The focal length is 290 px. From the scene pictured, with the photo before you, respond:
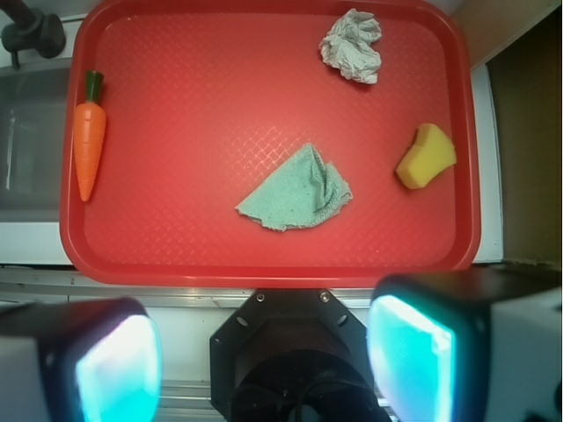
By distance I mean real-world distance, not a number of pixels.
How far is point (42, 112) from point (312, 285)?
1.073 feet

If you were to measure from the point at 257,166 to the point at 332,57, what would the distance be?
134mm

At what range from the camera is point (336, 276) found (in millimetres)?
270

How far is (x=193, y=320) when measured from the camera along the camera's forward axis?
0.915 ft

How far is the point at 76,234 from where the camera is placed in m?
0.270

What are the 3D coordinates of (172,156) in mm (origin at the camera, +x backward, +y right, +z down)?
(-284, -93, -58)

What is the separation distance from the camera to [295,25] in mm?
296

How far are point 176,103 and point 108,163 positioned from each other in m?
0.091

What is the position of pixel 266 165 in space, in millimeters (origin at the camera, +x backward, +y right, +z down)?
(-286, 0, -49)

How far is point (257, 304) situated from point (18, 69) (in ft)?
1.169

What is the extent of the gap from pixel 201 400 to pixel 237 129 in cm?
26.9

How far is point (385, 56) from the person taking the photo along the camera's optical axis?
298mm

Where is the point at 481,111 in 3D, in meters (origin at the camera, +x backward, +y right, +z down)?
(-0.302, 0.237, -0.115)

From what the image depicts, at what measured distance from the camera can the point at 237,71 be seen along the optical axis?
0.291 meters

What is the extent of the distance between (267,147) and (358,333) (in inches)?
7.57

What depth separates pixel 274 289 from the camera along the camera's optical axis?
261 millimetres

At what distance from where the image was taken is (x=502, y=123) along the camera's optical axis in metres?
0.296

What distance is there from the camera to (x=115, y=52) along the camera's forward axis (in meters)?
0.289
